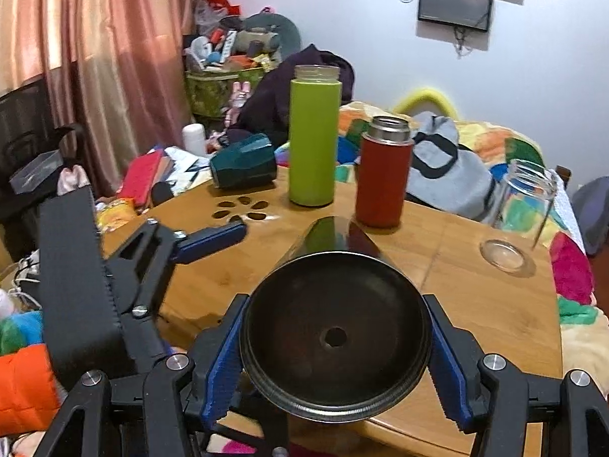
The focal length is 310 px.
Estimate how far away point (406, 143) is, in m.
0.32
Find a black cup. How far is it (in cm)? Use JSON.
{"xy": [334, 337], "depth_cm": 10.9}
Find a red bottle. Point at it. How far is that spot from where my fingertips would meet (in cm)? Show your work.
Where the fingertips would meet: at (334, 309), depth ~ 12.9 cm
Red bottle: at (384, 174), depth ~ 33.8 cm
Forward = object depth - fingertip depth = 33.8 - 12.9 = 20.9 cm
Right of the fingertips ~ 5.7 cm
Down from the fingertips ~ -9.1 cm
Distance = sqrt(forward**2 + right**2 + down**2) = sqrt(20.9**2 + 5.7**2 + (-9.1)**2) = 23.5 cm
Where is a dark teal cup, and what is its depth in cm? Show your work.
Position in the image: (242, 161)
Opposite edges: (238, 141), (248, 189)
Size in the image = sqrt((248 - 238)**2 + (189 - 141)**2) = 49 px
True size ~ 7.0 cm
Distance = focal length * true size / size in the image = 310 * 7.0 / 49 = 44.3 cm
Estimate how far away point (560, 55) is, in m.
1.15
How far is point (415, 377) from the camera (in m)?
0.10
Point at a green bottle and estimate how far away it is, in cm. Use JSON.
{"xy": [313, 140], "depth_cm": 36.3}
